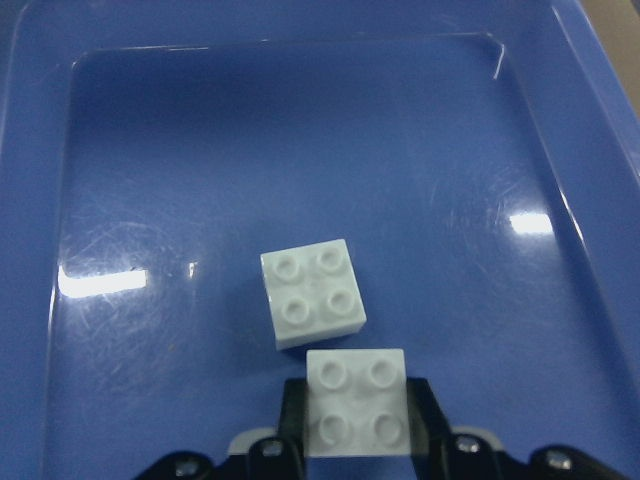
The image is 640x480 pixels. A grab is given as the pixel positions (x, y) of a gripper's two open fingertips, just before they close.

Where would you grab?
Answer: [[238, 314], [378, 284]]

